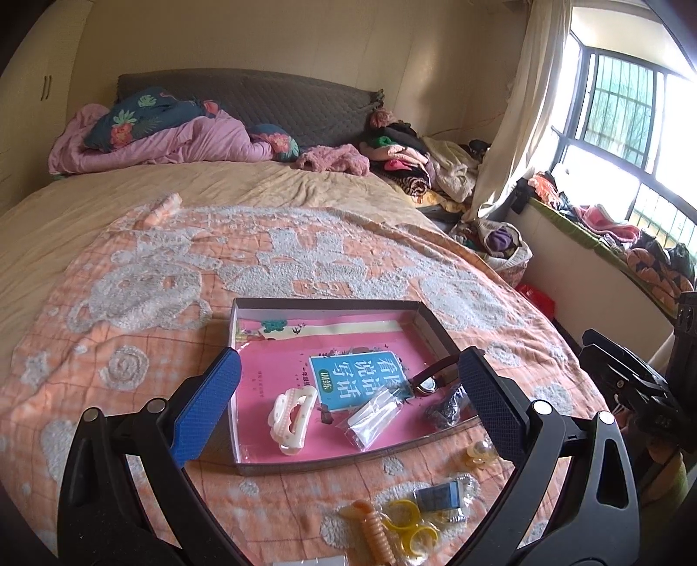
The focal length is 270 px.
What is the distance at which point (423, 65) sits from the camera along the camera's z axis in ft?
5.904

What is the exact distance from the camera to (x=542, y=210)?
151.8 centimetres

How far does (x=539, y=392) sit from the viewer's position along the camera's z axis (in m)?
0.345

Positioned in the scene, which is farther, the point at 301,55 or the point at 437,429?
the point at 301,55

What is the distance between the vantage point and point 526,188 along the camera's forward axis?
1.608 meters

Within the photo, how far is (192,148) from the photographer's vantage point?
107.2 cm

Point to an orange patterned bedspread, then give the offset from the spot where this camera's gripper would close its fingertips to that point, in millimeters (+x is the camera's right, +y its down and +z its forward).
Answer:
(304, 261), offset (-87, -68, 408)

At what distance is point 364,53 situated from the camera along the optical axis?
5.442ft

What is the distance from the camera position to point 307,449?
225mm

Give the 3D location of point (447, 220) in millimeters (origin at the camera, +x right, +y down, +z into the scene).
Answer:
(689, -393, 1745)

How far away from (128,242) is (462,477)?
69.8 centimetres

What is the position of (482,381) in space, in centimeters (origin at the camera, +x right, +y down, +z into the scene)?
(5.1, 3.9, 8.7)

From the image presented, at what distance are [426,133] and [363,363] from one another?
96.47 inches

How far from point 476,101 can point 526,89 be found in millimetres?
720

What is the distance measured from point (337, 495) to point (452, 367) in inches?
9.32

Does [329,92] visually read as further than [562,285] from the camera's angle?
Yes

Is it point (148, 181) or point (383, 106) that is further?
point (383, 106)

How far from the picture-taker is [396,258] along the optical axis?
0.653 metres
